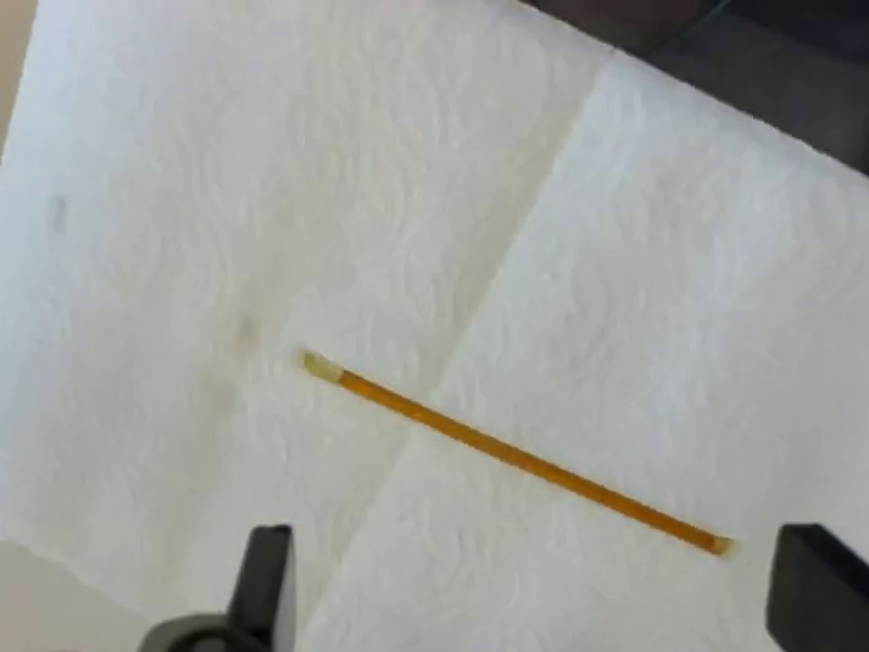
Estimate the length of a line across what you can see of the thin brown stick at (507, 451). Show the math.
Actual size ≈ 16.5 cm
Edge pixels: (302, 360), (729, 550)
Size in pixels = √((729 − 302)² + (550 − 360)²) = 467 px
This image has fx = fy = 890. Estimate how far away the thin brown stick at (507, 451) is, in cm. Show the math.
Distance = focal length × actual size ÷ size in pixels = 890 × 16.5 ÷ 467 = 31.4 cm
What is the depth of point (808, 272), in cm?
27.4
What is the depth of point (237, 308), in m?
0.330
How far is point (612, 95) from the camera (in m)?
0.272
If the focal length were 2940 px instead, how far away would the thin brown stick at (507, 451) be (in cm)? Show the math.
Distance = focal length × actual size ÷ size in pixels = 2940 × 16.5 ÷ 467 = 103.9 cm
